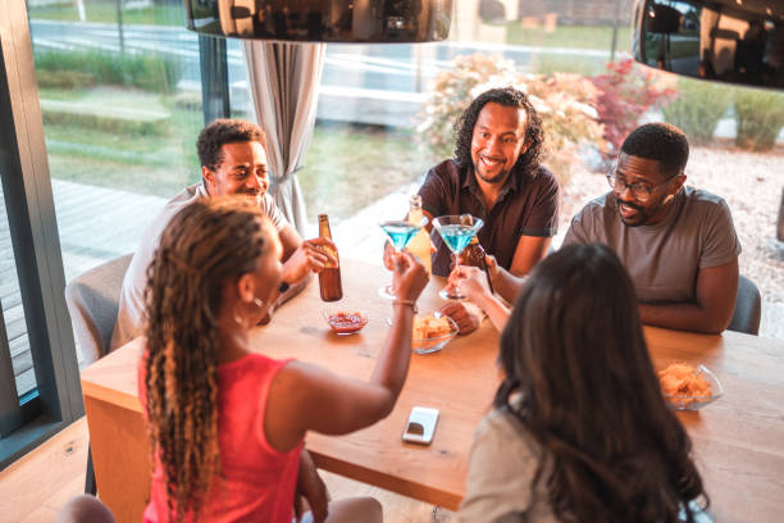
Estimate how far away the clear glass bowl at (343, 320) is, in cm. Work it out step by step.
Opposite edges: (325, 320), (367, 320)
Actual size across the line of sight: about 11.4 cm
Size in the image = 367 - 325 = 42 px
Focal length: about 670 px
Distance = focal length * actual size / size in the image = 670 * 11.4 / 42 = 181.9 cm
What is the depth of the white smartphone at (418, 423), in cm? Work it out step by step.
Opposite edges: (425, 406), (416, 444)
Actual size across the line of sight: about 7.9 cm
Size in the image = sqrt((425 - 416)^2 + (444 - 406)^2) = 39 px
Distance = focal length * actual size / size in the image = 670 * 7.9 / 39 = 135.7 cm
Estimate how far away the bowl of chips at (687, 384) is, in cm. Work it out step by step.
Opposite edges: (661, 388), (722, 388)
Actual size across the line of sight: about 13.1 cm
Size in the image = 722 - 661 = 61 px
Distance = focal length * actual size / size in the image = 670 * 13.1 / 61 = 143.9 cm
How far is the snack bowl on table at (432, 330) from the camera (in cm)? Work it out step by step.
Opposite edges: (412, 331), (457, 331)
Actual size across the line of sight: about 11.1 cm
Size in the image = 457 - 412 = 45 px
Distance = focal length * actual size / size in the image = 670 * 11.1 / 45 = 165.3 cm
